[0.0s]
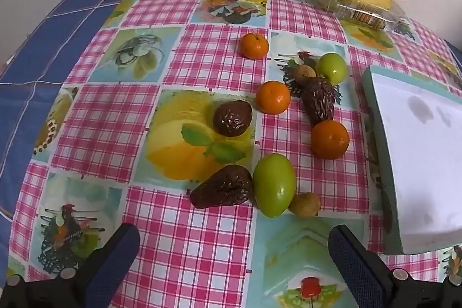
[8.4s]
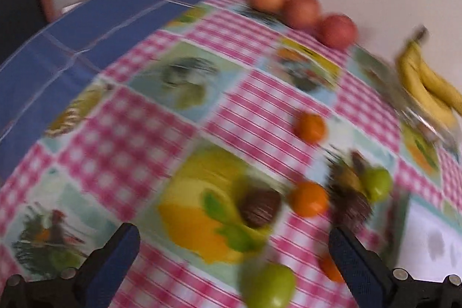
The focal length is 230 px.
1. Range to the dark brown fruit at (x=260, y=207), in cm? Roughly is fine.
19
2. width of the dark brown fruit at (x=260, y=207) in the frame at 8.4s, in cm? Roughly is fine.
3
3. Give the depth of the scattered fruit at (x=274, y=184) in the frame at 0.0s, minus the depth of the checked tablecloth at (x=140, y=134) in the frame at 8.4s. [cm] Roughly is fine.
-5
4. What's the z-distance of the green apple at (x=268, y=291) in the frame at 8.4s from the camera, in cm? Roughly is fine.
15
